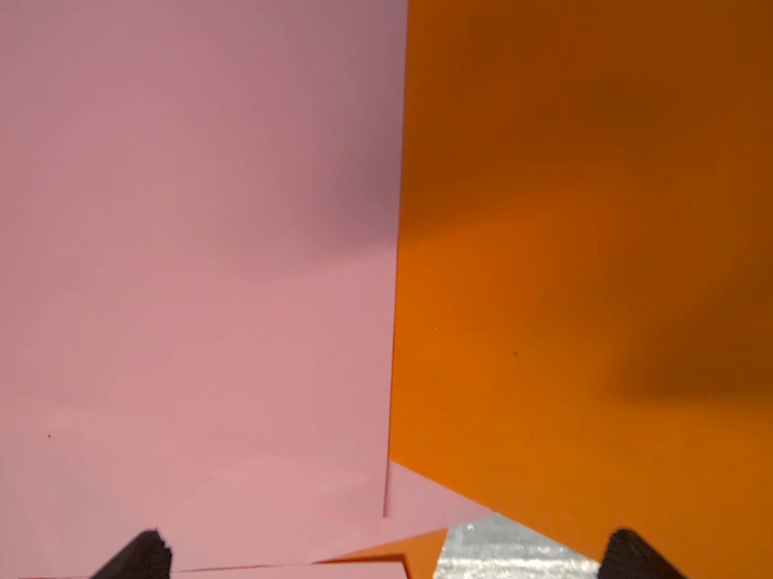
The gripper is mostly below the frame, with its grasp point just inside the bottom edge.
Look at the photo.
L/R of the bright orange paper @ [734, 293] w.r.t. gripper - right
forward gap from fingertips along the tool axis to the bright orange paper @ [734, 293] - 0.038 metres
Vertical fingertip aim correction toward the bright orange paper @ [734, 293] (wrist cam) - up
